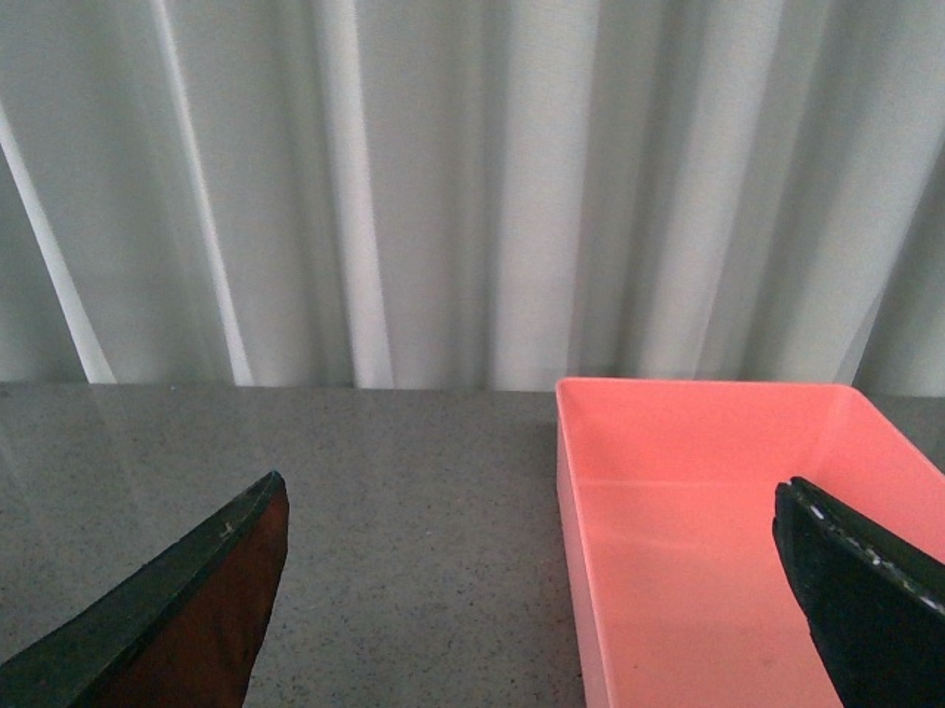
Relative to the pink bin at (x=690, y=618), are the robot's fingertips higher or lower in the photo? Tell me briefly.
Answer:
In the photo, the robot's fingertips appear higher than the pink bin at (x=690, y=618).
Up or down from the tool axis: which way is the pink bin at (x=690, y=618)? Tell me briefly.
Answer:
Move down.
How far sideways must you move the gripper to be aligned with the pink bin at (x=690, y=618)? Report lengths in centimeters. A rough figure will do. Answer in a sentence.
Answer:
The left/right gap between the gripper fingers and the pink bin at (x=690, y=618) measures 14 centimeters right.
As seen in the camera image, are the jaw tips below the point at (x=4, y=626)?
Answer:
No.
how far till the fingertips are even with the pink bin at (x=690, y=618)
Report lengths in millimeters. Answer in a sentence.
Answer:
The approach depth from the fingertips to the pink bin at (x=690, y=618) is about 189 millimeters.
